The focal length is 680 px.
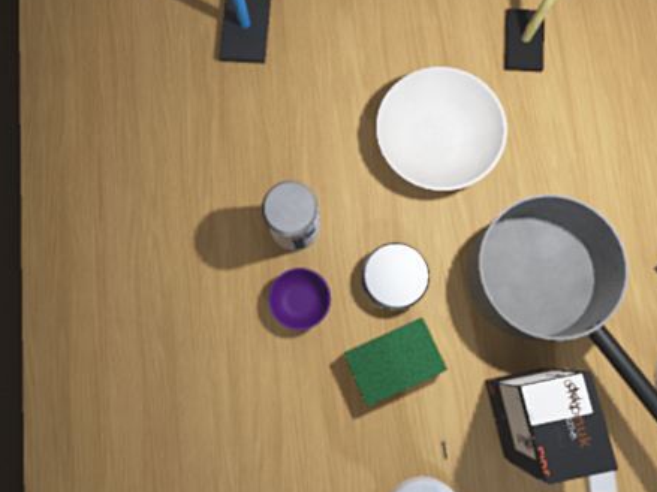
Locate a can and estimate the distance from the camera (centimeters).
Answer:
(292, 214), 77.6 centimeters

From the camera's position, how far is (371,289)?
84.9cm

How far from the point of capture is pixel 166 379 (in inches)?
34.19

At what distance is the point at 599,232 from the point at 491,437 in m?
0.28

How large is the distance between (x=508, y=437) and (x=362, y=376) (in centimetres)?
18.1

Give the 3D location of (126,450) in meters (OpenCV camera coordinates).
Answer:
(-0.254, 0.258, 0.855)

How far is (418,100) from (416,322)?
0.976 ft

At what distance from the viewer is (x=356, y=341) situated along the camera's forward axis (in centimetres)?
87.4

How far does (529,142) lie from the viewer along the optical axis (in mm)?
913

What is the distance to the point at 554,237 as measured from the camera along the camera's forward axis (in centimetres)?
88.8

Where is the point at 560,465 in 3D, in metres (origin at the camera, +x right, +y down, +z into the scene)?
(0.229, 0.217, 0.684)

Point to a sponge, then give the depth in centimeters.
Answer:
(394, 361), 83.6 centimeters

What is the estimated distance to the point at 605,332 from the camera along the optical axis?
0.78 m

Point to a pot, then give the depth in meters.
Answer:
(563, 289), 0.878 meters

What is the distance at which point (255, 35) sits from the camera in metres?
0.93

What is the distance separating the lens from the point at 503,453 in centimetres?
84.7
